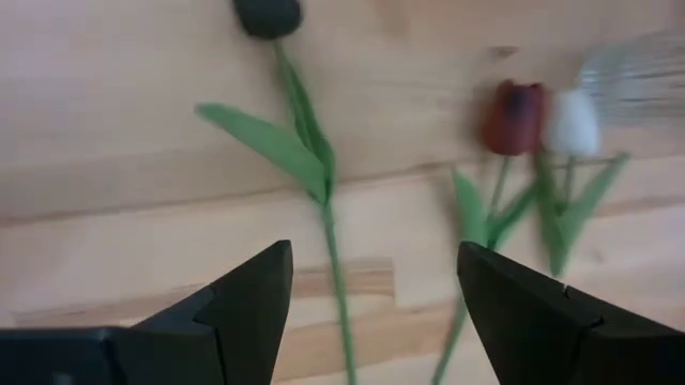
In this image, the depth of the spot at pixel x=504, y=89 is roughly 22.9 centimeters.
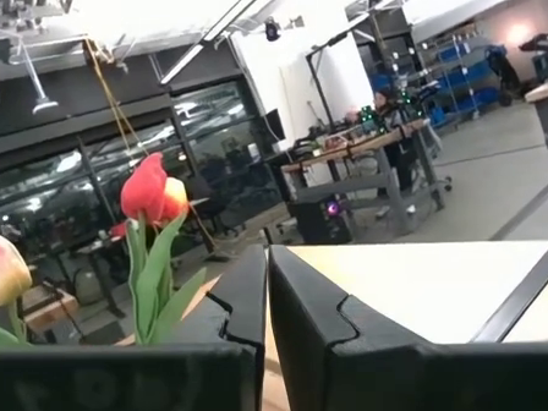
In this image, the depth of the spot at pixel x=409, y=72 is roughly 557.3 centimeters.
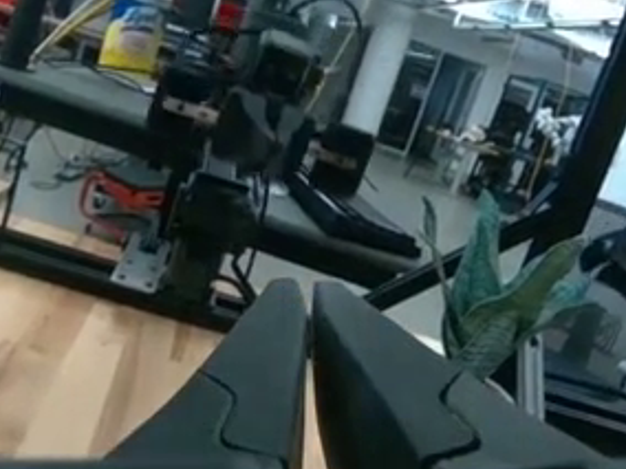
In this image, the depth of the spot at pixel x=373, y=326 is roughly 8.9 centimeters.
